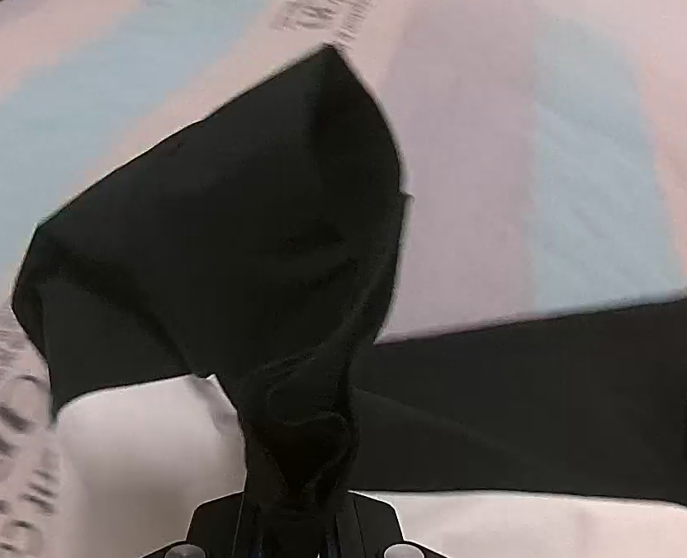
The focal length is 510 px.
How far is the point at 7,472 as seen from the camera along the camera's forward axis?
17.6 cm

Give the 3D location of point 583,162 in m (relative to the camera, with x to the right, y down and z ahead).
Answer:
(0.229, -0.116, 0.440)

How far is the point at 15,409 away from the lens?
0.647 ft

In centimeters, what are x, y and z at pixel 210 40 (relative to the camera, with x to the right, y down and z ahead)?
(-12.4, -23.9, 45.3)

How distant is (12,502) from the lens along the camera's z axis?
0.549 feet

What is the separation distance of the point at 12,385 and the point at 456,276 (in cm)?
26.1

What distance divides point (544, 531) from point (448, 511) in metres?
0.04

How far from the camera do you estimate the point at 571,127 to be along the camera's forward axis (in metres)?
0.47

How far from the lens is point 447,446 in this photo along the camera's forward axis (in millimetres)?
198

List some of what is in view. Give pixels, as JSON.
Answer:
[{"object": "sleeve", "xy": [231, 263]}]

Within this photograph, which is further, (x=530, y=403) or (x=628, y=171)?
(x=628, y=171)

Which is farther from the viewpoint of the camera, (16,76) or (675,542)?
(16,76)

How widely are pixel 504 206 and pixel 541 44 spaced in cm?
34.5

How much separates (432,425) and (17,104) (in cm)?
41.6

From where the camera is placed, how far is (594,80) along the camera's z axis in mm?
550

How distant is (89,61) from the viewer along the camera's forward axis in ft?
1.35

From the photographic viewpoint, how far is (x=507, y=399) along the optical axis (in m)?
0.24

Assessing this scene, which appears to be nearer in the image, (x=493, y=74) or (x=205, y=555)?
(x=205, y=555)
